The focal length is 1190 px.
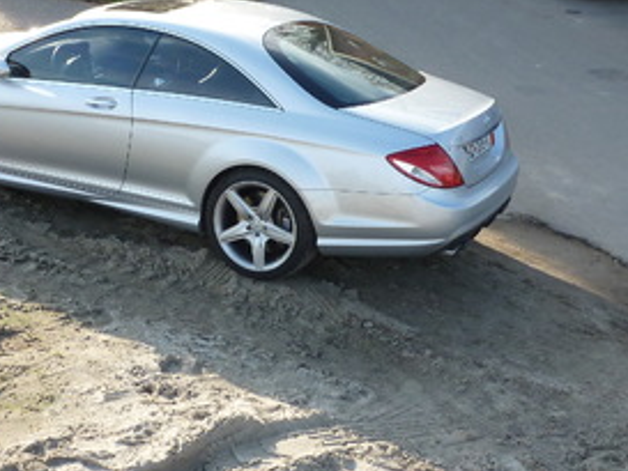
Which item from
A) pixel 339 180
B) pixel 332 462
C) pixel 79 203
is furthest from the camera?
pixel 79 203

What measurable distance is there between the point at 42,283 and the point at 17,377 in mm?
1184

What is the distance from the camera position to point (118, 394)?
5.72 m

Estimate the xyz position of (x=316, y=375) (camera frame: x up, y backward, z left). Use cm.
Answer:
(-72, -619, -1)

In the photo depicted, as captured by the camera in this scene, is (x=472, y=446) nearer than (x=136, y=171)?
Yes

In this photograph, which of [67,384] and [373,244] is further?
[373,244]

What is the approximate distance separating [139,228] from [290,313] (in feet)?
4.90

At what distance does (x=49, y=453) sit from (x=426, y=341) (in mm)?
2386

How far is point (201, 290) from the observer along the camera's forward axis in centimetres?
699

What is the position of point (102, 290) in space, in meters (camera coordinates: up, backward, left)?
(-0.32, -6.89, 1.23)

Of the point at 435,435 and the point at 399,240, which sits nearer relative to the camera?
the point at 435,435

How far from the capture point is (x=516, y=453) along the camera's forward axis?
18.5 feet

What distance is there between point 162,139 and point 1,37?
1.81 metres

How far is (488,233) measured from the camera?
8535 millimetres

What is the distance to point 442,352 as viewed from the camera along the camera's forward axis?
260 inches

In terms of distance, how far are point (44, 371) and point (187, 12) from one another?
2829 millimetres

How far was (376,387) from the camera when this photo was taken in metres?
6.15

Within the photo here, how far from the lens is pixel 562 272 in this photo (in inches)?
316

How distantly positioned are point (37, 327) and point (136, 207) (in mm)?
1296

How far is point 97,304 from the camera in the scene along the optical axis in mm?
6715

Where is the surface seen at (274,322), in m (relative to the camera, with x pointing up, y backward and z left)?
(-0.49, -6.72, 0.22)

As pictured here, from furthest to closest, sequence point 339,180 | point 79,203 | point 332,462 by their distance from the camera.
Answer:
1. point 79,203
2. point 339,180
3. point 332,462

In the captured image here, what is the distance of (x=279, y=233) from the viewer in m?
6.98
